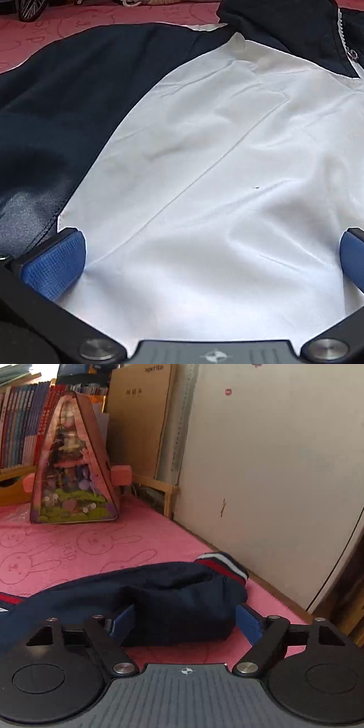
The spot at column 83, row 106 or the spot at column 200, row 49, which one's closer?
A) the spot at column 200, row 49
B) the spot at column 83, row 106
Answer: B
Judging from the image, how far is the spot at column 73, row 252 from the spot at column 52, row 134?
A) 6 cm
B) 9 cm
Answer: A
How far is it from the spot at column 208, row 83 over to the spot at column 218, row 227?
A) 9 cm
B) 5 cm
Answer: A
Between the spot at column 232, row 114 and the spot at column 200, row 49, how far is it?
A) 4 cm
B) 17 cm
C) 7 cm
D) 10 cm
Answer: C
How far away from the viewer does the spot at column 52, row 134 sit?
A) 17 cm
B) 35 cm
Answer: A
